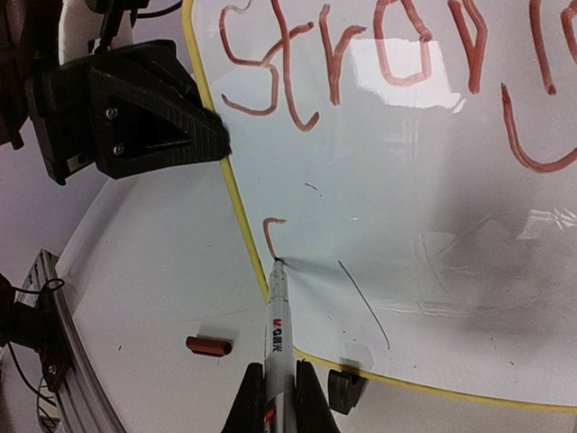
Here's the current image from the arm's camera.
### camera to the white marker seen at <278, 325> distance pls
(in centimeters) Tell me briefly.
The camera is 10.7 cm from the white marker seen at <278, 325>.

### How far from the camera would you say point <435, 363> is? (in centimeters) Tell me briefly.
Depth: 12.7 cm.

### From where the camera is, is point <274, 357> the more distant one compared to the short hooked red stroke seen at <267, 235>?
nope

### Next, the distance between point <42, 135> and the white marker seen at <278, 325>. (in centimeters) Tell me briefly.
approx 15.0 cm

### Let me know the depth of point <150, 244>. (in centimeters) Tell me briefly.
Estimated at 35.1 cm.

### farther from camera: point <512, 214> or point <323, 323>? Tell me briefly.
The farther one is point <323, 323>.

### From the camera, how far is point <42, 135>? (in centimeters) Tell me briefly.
The camera is 12.6 cm from point <42, 135>.

